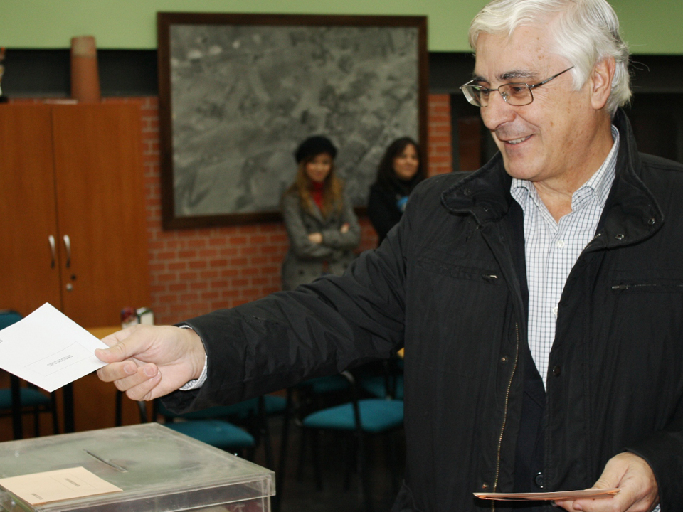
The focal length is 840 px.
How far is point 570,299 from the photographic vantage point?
5.08 feet

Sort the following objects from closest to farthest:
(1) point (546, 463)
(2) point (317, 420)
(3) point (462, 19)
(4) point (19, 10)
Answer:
(1) point (546, 463), (2) point (317, 420), (4) point (19, 10), (3) point (462, 19)

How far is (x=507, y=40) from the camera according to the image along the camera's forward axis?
161cm

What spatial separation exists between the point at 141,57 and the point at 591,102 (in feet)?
14.8

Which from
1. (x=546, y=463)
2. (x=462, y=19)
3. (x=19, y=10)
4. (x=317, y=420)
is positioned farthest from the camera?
(x=462, y=19)

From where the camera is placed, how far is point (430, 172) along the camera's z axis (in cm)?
637

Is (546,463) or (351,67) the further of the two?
(351,67)

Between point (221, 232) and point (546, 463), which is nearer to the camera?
point (546, 463)

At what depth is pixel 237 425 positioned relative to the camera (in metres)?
5.10

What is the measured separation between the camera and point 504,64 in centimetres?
161

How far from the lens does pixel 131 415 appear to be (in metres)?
4.99

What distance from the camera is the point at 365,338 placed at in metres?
1.77

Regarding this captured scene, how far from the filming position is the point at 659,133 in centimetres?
734

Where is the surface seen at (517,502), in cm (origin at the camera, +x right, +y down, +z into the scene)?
(33, 46, 157)

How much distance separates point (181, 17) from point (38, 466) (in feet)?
14.7

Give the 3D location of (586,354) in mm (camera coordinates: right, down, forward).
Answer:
(448, 180, 1531)

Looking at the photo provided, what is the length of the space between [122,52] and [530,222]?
177 inches

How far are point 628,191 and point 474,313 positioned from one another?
37 cm

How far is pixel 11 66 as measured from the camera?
5.38 m

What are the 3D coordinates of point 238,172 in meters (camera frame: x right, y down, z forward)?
(-0.71, -0.57, 5.80)

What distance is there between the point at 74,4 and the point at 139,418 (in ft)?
8.70

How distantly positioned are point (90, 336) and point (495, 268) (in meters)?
0.76

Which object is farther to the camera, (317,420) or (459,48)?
(459,48)
